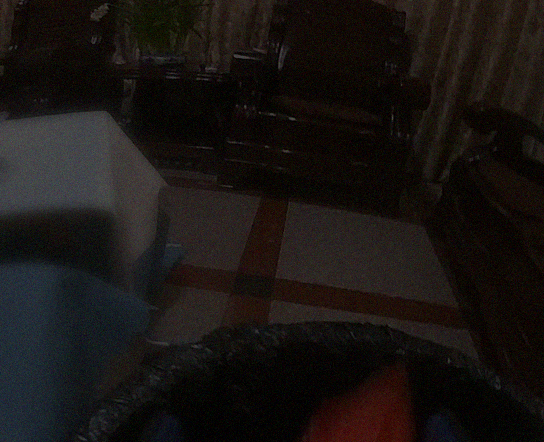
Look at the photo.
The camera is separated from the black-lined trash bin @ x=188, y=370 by 0.24 m.
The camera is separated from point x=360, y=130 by 1.79 m.
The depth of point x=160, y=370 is 0.23 m.
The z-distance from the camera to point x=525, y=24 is 2.15 m.
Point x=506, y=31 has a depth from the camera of 2.19 m.
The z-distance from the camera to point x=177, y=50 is 2.03 m.
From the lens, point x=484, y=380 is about 0.26 m away.
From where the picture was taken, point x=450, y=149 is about 2.51 m away.
